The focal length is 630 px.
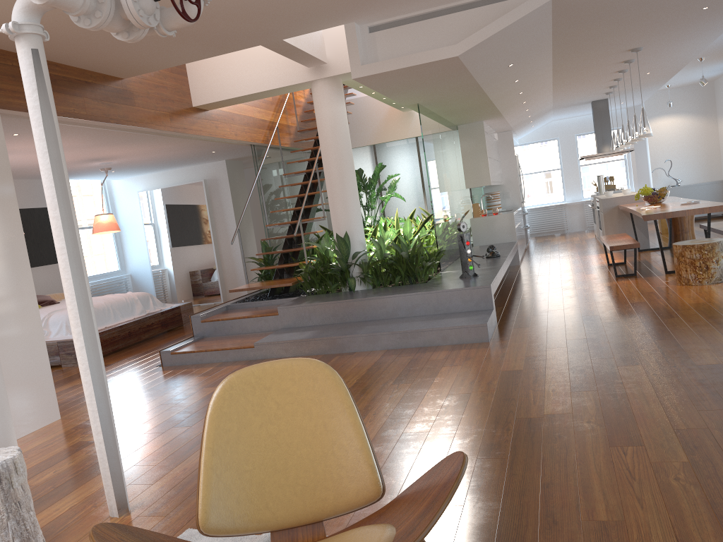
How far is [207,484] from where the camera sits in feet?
6.06

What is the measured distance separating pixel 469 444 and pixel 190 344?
12.8ft

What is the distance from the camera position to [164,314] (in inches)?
318

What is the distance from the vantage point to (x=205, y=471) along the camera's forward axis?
1864mm

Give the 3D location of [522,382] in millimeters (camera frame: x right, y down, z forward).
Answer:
(996, 687, 3866)

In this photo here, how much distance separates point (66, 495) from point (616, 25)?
18.8 feet

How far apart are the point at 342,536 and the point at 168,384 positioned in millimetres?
3839

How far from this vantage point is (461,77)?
19.1 feet

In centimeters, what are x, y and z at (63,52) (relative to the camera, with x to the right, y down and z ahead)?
(-226, -166, 476)

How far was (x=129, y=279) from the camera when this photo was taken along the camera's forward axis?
36.8 ft

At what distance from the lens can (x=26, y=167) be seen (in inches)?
312

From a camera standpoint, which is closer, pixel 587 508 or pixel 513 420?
pixel 587 508

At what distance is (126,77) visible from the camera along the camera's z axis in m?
5.73

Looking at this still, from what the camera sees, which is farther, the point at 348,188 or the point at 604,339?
the point at 348,188

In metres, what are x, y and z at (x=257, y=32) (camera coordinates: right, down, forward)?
(-0.83, -1.90, 4.99)

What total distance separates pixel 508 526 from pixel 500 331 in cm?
320

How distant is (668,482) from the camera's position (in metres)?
2.38

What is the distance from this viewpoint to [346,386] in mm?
2033

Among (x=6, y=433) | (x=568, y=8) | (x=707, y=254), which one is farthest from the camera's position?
(x=707, y=254)

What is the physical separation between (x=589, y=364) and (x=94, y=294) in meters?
8.47

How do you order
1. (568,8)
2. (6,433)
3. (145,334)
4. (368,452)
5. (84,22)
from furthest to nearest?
(145,334), (568,8), (6,433), (84,22), (368,452)

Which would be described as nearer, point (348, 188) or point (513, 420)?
point (513, 420)

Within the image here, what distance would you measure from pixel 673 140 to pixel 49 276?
39.3ft
